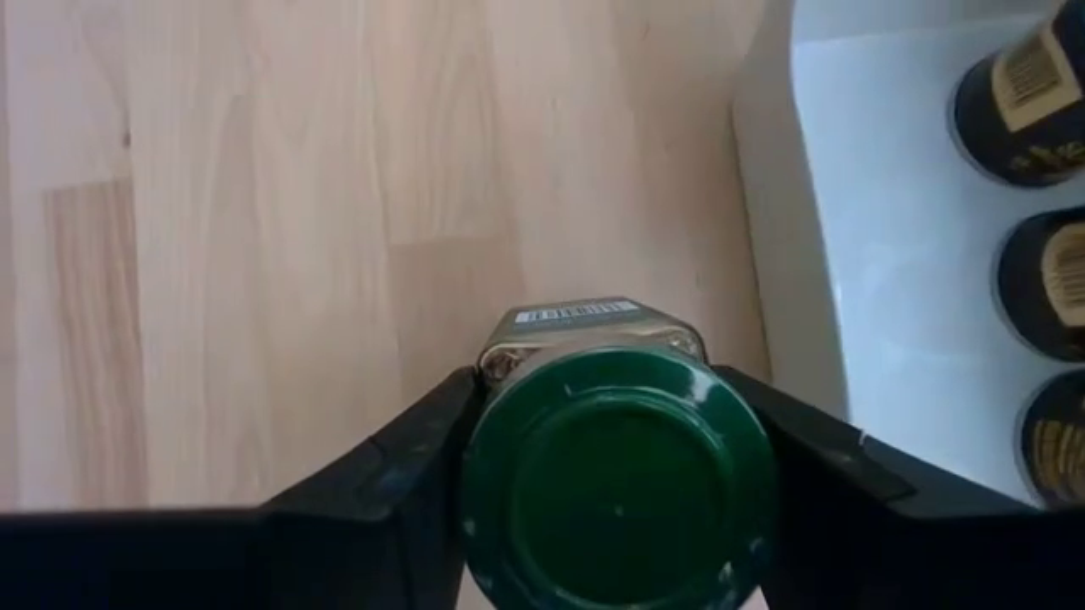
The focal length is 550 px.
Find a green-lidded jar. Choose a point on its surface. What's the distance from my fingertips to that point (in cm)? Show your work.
Where the fingertips would meet: at (597, 398), depth ~ 10.9 cm
Green-lidded jar: at (619, 490), depth ~ 7.2 cm
Forward = object depth - fingertip depth = 7.2 - 10.9 = -3.7 cm
Right of the fingertips ~ -0.1 cm
Down from the fingertips ~ 0.6 cm
Straight-line distance = sqrt(forward**2 + right**2 + down**2) = sqrt((-3.7)**2 + (-0.1)**2 + 0.6**2) = 3.7 cm
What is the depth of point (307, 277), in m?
0.197
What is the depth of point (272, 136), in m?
0.205
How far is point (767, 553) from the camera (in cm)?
7.3
